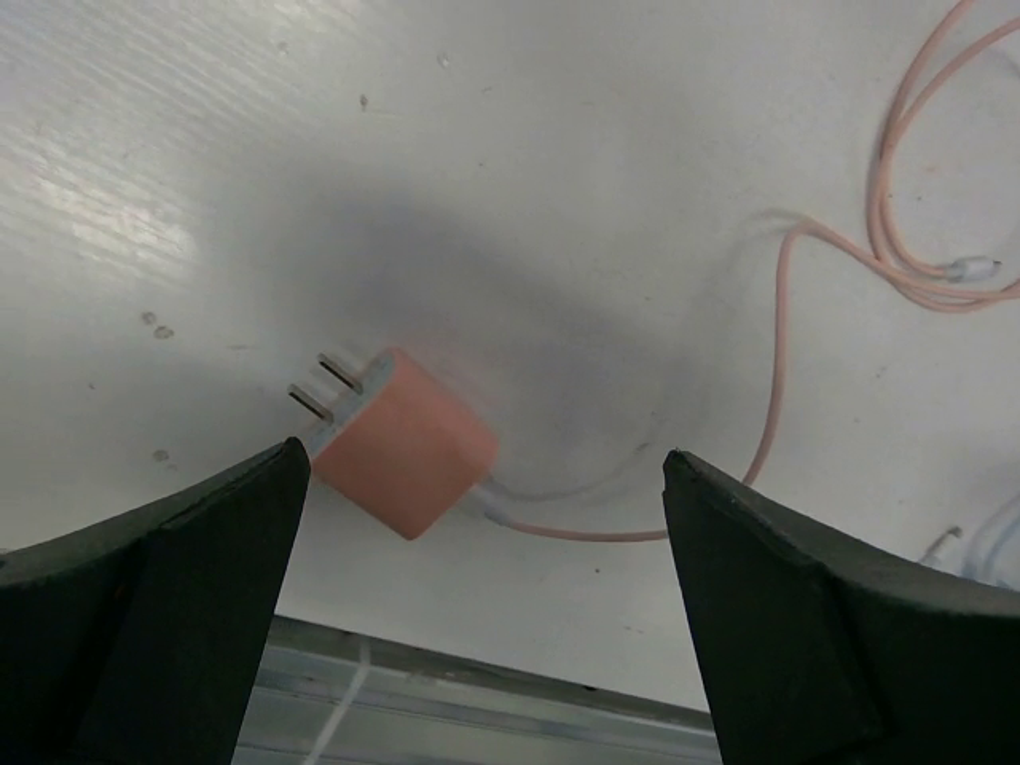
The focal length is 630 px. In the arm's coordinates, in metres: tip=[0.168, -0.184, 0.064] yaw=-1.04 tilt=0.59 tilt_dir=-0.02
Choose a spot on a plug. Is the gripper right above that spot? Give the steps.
Plug: at (399, 445)
Where the gripper would land: (444, 396)
Offset right in the image ≈ -0.016 m
Offset up in the image ≈ -0.009 m
Image right, in the arm's axes = (cos(yaw), sin(yaw)) = (cos(-1.04), sin(-1.04)) = (0.506, -0.862)
Image up, in the arm's axes = (-sin(yaw), cos(yaw)) = (0.862, 0.506)
Move = offset right × image right + offset up × image up = -0.016 × (0.506, -0.862) + (-0.009) × (0.862, 0.506) = (-0.016, 0.009) m
Target = tip + move = (0.168, -0.184) + (-0.016, 0.009) = (0.152, -0.175) m
Distance to move = √((-0.016)² + 0.009²) = 0.018 m
Lined up (within 0.02 m)? 0.018 < 0.02, so yes
